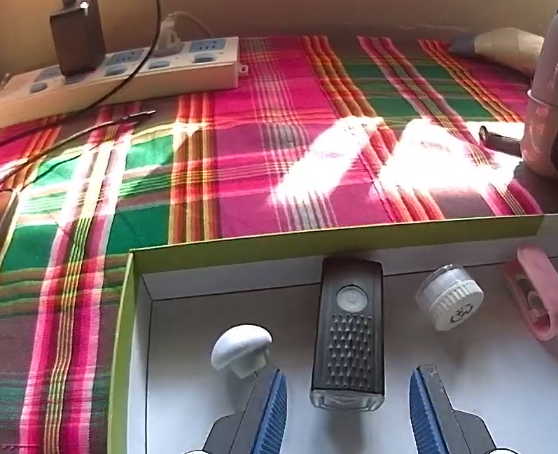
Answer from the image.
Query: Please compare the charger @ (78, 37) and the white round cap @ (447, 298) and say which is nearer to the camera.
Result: the white round cap
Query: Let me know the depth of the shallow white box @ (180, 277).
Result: approximately 193 mm
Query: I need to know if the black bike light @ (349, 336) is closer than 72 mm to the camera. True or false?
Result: false
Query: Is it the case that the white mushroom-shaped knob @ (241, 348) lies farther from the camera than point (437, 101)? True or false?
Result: false
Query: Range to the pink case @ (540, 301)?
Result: approximately 180 mm
